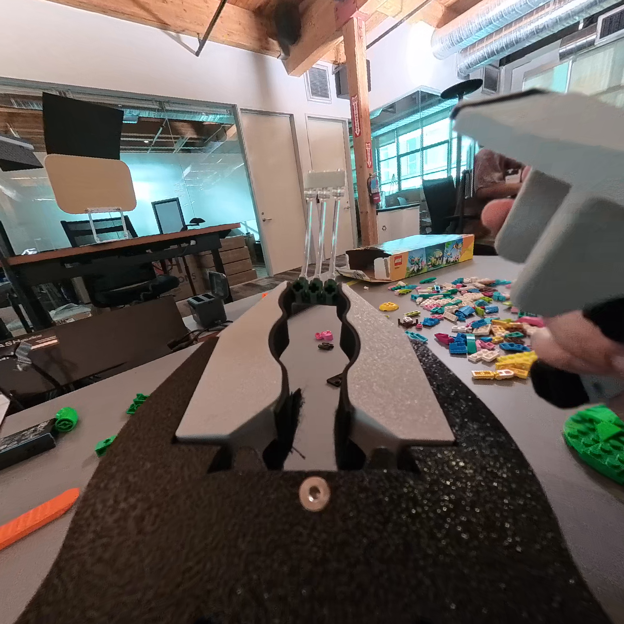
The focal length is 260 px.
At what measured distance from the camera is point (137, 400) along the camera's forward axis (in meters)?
0.278

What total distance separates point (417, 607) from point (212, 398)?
2.28 inches

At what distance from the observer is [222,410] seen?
69 millimetres

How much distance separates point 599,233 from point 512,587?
92mm

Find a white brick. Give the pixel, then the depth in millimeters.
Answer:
(325, 179), 140 millimeters

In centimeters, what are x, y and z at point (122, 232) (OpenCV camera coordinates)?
(-158.1, -66.2, 218.2)

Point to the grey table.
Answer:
(506,421)

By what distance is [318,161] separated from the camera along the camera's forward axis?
4635 millimetres

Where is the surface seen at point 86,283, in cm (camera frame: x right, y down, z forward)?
(-161.6, -20.2, 187.7)

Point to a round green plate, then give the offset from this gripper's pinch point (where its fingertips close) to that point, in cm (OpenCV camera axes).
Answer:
[597, 439], offset (17.9, 9.5, 1.2)

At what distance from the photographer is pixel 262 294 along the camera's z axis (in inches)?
25.09

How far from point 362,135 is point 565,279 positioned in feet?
13.293

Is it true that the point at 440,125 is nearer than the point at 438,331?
No

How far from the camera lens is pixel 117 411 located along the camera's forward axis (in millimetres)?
279

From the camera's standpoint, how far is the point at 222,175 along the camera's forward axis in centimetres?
375.0

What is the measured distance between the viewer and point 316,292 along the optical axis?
0.430 feet

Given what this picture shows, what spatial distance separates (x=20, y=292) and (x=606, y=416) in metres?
1.773

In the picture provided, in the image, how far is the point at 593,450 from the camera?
0.154 meters

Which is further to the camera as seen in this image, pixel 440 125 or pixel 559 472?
pixel 440 125

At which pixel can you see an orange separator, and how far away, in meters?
(33, 517), 0.172 meters
